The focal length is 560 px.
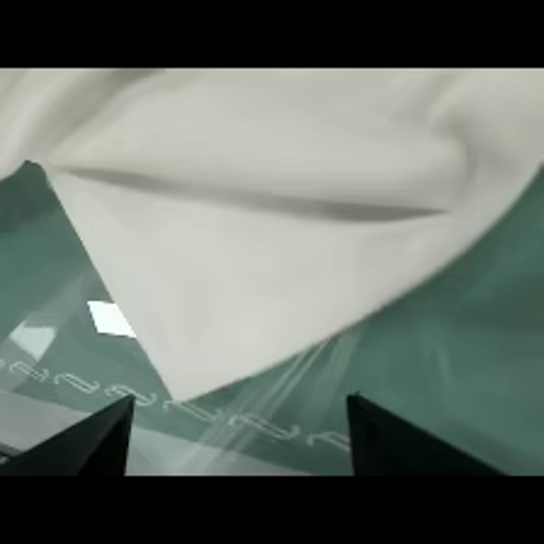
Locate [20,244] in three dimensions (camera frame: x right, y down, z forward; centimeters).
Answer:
(-10.4, -2.8, 26.8)

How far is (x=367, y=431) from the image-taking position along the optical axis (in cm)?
17.4

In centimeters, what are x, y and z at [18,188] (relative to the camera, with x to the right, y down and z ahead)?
(-9.7, -5.1, 24.8)

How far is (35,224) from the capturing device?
0.255m

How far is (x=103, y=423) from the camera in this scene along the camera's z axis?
166 millimetres

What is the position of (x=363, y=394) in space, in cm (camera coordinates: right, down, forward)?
(4.7, 3.4, 20.6)

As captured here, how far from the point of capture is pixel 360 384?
20.4 centimetres

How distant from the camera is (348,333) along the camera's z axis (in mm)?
196

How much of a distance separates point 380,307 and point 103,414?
0.096 meters

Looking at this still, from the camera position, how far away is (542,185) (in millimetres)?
142

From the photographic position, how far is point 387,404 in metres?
0.202

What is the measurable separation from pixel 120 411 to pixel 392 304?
94 mm

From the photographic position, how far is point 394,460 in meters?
0.154

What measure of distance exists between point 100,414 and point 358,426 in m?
0.083

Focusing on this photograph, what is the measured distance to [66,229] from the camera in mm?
246
